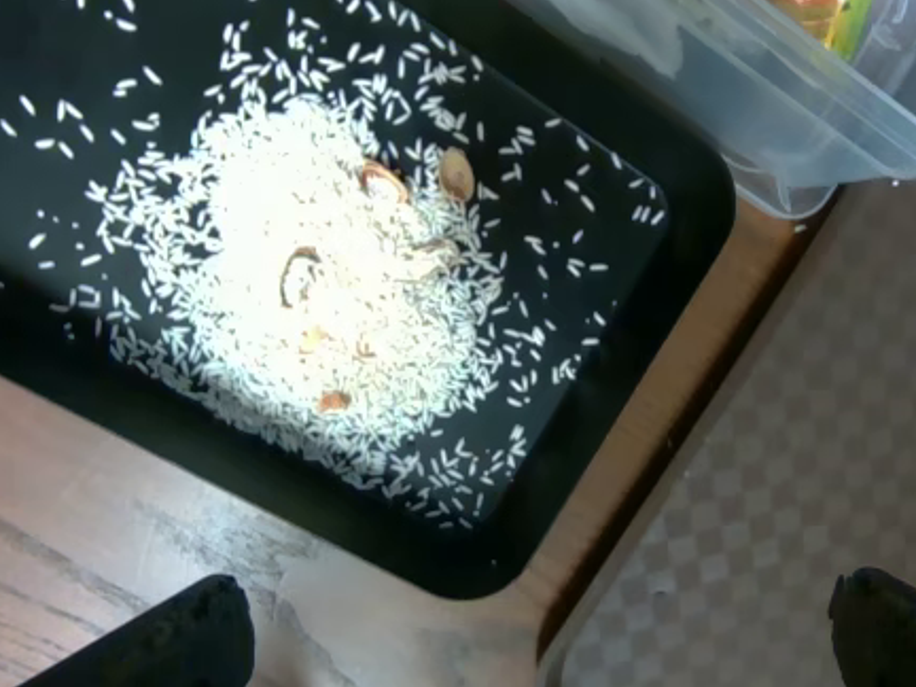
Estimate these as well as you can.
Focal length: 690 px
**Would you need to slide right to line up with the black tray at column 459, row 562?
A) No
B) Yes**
A)

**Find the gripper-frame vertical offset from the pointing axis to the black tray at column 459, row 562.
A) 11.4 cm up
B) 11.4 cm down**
B)

